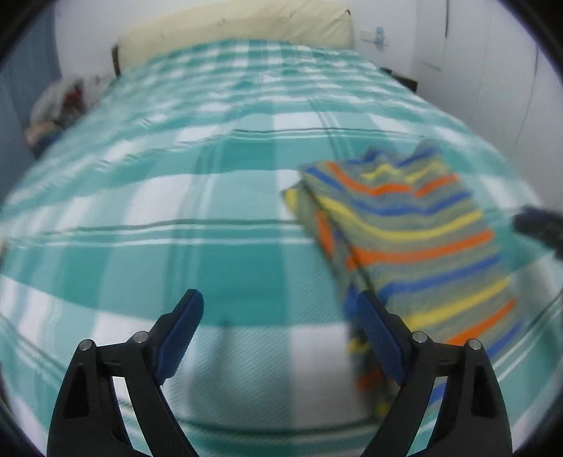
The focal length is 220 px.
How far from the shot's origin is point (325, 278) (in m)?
0.167

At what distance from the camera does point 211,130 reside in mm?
328

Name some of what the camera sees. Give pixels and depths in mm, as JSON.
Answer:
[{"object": "folded striped garment", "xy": [415, 246], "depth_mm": 164}, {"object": "checked bedspread", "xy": [169, 197], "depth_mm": 225}]

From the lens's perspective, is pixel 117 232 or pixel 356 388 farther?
pixel 117 232

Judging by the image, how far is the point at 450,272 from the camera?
14.6cm

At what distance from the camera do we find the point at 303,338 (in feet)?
0.457

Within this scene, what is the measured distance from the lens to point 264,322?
147 millimetres

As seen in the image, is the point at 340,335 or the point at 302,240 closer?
the point at 340,335

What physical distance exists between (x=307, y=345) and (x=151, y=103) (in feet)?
2.892

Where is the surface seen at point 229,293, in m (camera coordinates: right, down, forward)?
(-0.038, 0.046, 0.161)

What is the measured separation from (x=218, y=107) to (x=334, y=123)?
0.942ft

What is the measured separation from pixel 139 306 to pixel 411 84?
174.3cm

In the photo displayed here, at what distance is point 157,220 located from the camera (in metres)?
0.204

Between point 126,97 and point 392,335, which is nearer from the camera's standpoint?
point 392,335

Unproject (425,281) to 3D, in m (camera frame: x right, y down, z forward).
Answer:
(0.120, 0.039, 0.146)

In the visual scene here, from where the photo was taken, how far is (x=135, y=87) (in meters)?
0.828

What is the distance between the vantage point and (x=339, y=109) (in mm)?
366

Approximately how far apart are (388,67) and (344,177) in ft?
6.017
